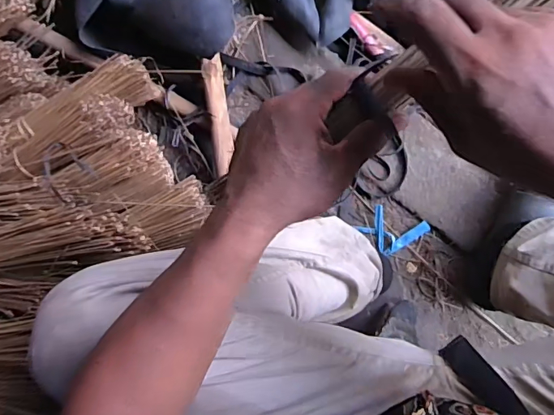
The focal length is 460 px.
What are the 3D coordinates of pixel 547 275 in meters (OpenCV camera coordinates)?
(0.323, 0.082, 0.546)

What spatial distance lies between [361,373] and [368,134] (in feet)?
0.84

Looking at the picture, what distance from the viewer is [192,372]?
35.6 cm

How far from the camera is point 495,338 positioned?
68.6 centimetres

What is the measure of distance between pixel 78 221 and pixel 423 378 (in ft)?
1.35

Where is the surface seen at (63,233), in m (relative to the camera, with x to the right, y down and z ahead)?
(-0.236, 0.028, 0.518)

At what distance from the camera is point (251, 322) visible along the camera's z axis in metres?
0.45

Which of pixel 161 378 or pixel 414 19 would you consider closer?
pixel 414 19

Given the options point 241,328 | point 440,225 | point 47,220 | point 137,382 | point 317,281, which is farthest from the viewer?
point 440,225

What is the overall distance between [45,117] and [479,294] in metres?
0.67

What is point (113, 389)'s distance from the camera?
33.1cm

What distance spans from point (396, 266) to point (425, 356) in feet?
0.68

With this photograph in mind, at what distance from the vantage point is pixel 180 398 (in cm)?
36.2

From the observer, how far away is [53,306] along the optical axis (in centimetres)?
39.5

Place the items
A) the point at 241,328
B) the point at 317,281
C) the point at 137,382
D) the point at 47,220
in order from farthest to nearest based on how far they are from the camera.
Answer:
the point at 317,281
the point at 47,220
the point at 241,328
the point at 137,382

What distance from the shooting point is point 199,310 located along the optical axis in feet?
1.08

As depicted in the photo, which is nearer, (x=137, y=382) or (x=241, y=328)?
(x=137, y=382)

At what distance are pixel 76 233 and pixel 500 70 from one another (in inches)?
17.60

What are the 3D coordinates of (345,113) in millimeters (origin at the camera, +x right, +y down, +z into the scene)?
(52, -71, 347)

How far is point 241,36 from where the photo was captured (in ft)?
2.33

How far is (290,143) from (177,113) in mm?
428

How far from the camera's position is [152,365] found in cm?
33.0

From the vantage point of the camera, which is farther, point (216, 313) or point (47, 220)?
point (47, 220)
